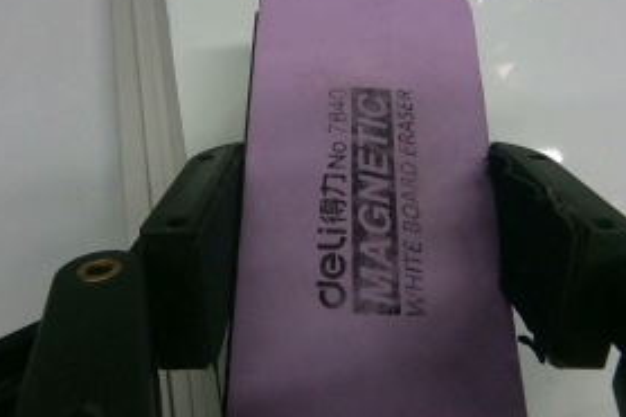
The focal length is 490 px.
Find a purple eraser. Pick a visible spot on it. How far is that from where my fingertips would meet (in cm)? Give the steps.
Where the fingertips would meet: at (364, 192), depth ≈ 11.2 cm
Purple eraser: at (374, 343), depth ≈ 7.7 cm
Forward = object depth − fingertip depth = 7.7 − 11.2 = -3.5 cm
Right of the fingertips ≈ -0.2 cm
Down from the fingertips ≈ 2.2 cm
Total distance = √(forward² + right² + down²) = √((-3.5)² + (-0.2)² + 2.2²) = 4.1 cm
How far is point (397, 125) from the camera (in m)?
0.091
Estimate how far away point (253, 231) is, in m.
0.082
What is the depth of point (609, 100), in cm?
15.0
